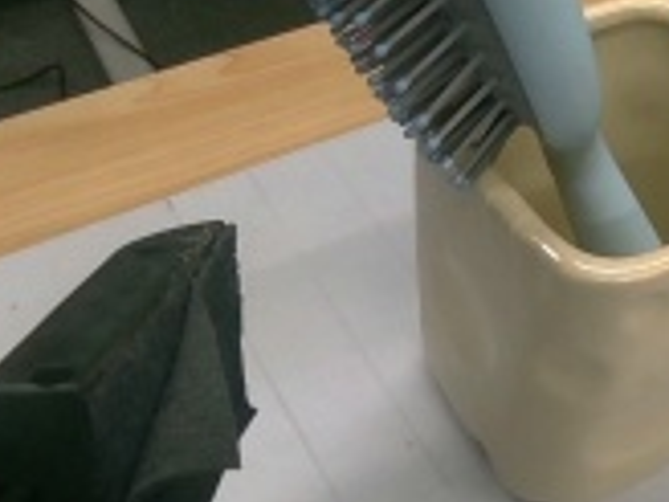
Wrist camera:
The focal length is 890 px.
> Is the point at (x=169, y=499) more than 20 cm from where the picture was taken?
No
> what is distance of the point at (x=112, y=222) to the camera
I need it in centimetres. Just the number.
33.7
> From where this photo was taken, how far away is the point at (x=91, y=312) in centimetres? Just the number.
9.2
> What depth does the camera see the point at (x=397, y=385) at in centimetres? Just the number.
27.8
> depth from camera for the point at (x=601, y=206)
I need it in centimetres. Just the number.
19.6
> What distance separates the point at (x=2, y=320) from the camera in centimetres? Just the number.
31.0
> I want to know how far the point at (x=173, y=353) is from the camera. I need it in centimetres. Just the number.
9.4
